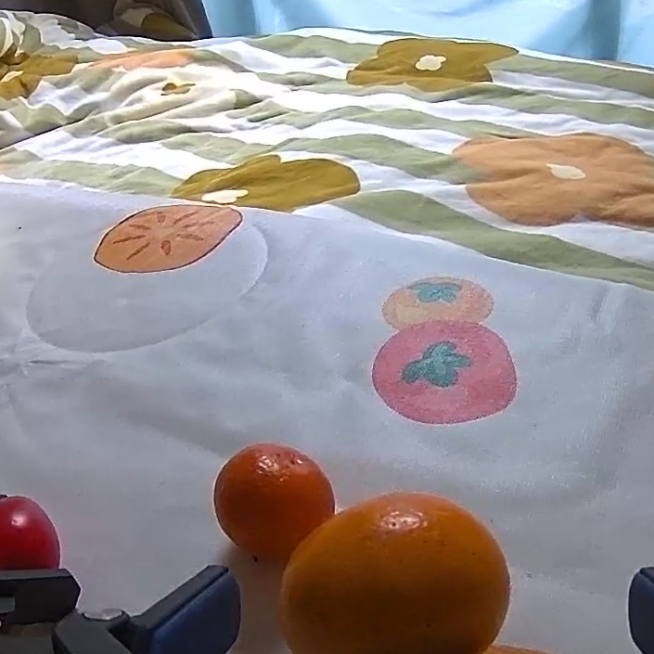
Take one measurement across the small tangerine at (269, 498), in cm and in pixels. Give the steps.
Physical size ≈ 3.6 cm
Opposite edges: (229, 539), (310, 458)
Apparent size = √((310 − 229)² + (539 − 458)²) = 115 px
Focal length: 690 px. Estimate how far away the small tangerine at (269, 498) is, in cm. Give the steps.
Distance from the camera = focal length × physical size / apparent size = 690 × 3.6 / 115 = 21.6 cm
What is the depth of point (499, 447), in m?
0.248
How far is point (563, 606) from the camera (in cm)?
20.2
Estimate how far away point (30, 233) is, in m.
0.376
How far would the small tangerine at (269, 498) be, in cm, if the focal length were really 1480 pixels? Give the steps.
Distance from the camera = focal length × physical size / apparent size = 1480 × 3.6 / 115 = 46.3 cm
